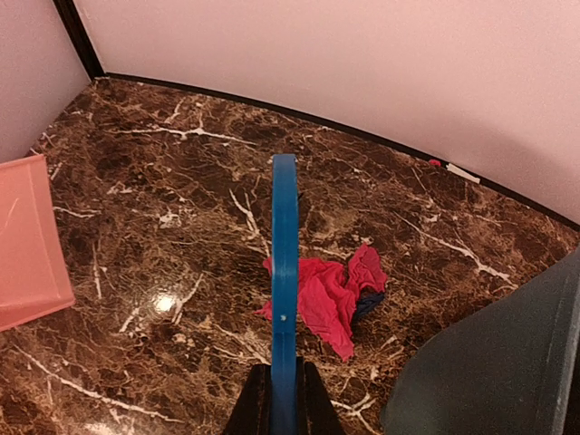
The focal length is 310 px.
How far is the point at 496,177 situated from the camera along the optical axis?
0.44m

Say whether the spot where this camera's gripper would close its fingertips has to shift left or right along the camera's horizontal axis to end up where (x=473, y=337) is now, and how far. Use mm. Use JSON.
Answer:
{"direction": "right", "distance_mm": 125}

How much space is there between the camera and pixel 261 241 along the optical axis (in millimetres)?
385

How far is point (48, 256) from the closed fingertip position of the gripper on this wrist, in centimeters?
23.7

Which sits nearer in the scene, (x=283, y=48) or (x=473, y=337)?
(x=473, y=337)

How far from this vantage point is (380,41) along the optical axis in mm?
352

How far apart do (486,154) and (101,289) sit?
597 millimetres

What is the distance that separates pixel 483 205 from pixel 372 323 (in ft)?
0.85

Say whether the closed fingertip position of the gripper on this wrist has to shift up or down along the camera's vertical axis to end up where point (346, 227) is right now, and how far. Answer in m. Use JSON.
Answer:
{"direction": "up", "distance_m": 0.039}

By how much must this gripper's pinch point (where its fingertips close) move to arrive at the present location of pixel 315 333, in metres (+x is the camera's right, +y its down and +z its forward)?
(0.035, 0.068, 0.214)

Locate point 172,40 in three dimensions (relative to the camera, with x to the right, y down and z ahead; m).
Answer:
(-0.197, -0.323, 0.478)

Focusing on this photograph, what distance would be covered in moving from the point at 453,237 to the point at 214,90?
18.88 inches

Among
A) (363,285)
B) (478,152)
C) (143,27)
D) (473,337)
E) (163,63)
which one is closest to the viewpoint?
(473,337)

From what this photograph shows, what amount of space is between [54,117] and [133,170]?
355 mm

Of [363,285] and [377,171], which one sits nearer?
[363,285]

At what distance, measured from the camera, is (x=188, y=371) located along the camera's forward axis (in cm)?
30.9

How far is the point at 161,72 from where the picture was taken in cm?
55.5

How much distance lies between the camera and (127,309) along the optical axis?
1.120ft

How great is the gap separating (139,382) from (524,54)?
61.0cm

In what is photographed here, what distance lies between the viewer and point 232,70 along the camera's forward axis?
1.621ft

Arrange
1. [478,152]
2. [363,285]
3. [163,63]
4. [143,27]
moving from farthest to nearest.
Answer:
[163,63], [143,27], [478,152], [363,285]

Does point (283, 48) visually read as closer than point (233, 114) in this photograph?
Yes

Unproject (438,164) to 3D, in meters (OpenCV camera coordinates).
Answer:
(0.251, -0.086, 0.451)

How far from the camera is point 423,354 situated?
24.5 cm

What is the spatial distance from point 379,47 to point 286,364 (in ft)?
1.34

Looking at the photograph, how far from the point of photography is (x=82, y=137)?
0.49 metres

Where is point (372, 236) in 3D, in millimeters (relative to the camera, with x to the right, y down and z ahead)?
(118, 23, 388)
